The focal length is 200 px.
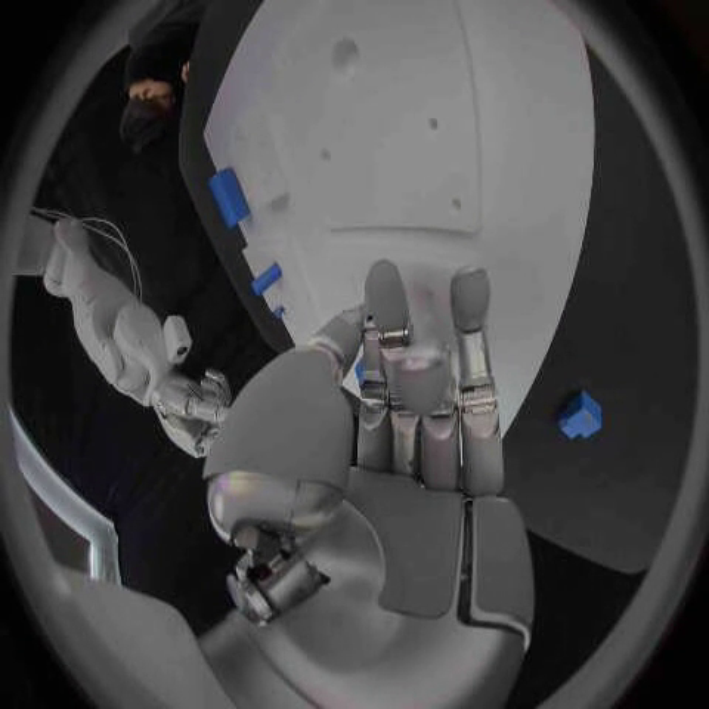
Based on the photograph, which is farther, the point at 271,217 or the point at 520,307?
the point at 271,217

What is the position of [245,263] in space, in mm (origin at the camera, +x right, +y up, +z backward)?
(-227, 148, -353)

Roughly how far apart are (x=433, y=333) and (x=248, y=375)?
43.82 inches

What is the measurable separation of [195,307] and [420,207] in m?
0.899

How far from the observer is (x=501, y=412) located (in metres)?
0.133

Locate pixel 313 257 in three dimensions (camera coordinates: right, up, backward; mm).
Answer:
(-42, 74, -180)

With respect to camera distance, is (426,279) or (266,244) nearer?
(426,279)

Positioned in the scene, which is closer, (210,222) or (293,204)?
(293,204)

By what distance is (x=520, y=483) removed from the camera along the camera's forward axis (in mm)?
161

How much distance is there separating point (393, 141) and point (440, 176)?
2.7 cm

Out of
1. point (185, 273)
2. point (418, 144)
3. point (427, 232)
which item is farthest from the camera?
point (185, 273)

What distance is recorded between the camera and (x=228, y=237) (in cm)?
33.9

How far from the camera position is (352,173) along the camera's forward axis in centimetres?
9.9

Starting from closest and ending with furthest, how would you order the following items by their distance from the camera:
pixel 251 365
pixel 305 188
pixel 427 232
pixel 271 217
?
pixel 427 232 → pixel 305 188 → pixel 271 217 → pixel 251 365

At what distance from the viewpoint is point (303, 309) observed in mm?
249

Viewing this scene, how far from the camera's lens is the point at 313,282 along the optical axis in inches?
8.10

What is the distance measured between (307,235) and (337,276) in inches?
1.62

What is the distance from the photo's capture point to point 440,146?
0.211 feet

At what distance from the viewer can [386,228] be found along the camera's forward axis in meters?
0.113

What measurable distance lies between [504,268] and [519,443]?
134mm

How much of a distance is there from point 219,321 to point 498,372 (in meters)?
0.985

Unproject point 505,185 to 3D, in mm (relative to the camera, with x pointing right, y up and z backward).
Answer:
(63, 58, -59)

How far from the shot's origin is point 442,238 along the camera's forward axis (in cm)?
9.4
